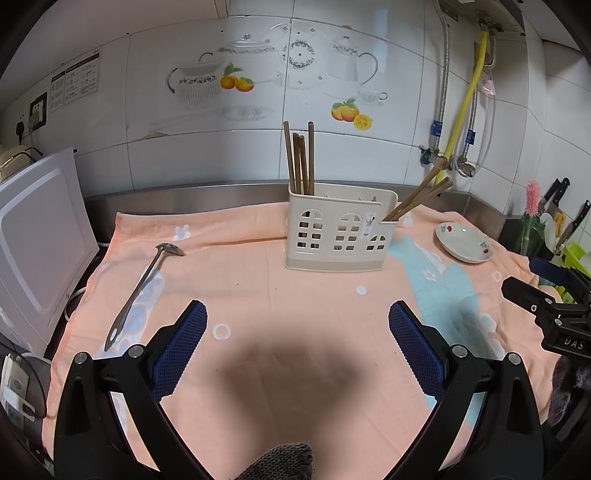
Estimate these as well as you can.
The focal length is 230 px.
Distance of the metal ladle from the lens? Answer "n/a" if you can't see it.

about 12.0 inches

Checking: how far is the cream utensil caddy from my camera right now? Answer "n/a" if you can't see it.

about 14.6 inches

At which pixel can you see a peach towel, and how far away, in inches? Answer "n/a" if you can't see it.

259,295, 13.6 inches

